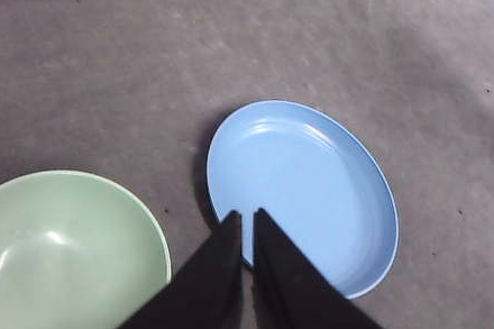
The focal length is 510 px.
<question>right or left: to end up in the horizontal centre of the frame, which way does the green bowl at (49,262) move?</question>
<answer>right</answer>
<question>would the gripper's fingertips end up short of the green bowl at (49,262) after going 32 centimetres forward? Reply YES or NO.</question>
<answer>NO</answer>
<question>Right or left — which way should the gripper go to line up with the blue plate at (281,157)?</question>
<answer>right</answer>
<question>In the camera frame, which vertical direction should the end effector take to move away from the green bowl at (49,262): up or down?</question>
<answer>up</answer>
